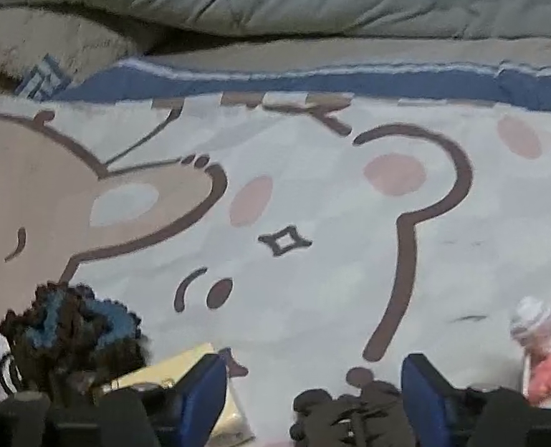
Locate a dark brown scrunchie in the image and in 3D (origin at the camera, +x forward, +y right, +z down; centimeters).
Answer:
(356, 441), at (20.5, 3.2, 9.0)

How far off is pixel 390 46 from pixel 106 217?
351 mm

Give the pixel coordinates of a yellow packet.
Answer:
(177, 369)

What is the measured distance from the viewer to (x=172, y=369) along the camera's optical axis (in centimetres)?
27.0

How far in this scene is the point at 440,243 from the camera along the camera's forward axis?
0.322 meters

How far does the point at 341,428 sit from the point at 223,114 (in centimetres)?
31.8

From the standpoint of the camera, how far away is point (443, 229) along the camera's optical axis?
12.95 inches

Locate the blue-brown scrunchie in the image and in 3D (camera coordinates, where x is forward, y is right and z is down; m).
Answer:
(69,341), at (0.260, -0.108, 0.061)

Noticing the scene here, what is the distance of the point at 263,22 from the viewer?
60.2cm

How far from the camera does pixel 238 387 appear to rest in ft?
0.928

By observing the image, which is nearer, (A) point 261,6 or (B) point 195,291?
(B) point 195,291

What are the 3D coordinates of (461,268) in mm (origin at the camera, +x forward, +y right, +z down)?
(305, 111, 27)

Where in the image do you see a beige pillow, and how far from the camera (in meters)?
(5,36), 0.607 meters

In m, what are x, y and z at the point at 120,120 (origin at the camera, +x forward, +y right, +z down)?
(0.503, -0.153, -0.101)

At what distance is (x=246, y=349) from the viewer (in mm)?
300

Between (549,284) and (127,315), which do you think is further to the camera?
(127,315)

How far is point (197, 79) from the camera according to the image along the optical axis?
0.539m

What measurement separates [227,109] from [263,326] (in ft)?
0.743

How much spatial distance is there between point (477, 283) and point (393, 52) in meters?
0.329

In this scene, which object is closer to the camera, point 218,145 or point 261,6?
point 218,145

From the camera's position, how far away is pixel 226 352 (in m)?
0.300
